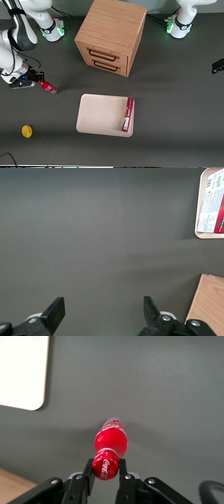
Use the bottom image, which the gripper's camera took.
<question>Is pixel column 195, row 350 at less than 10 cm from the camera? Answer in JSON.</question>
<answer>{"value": false}</answer>
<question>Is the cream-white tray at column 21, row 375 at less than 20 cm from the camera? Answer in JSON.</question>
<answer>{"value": false}</answer>
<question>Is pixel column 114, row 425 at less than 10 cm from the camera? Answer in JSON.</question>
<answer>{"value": false}</answer>
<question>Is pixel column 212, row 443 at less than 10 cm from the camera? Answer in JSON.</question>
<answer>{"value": false}</answer>
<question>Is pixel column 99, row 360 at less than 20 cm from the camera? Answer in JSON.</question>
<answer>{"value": false}</answer>
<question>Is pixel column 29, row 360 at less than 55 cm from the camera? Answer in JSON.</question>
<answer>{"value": true}</answer>
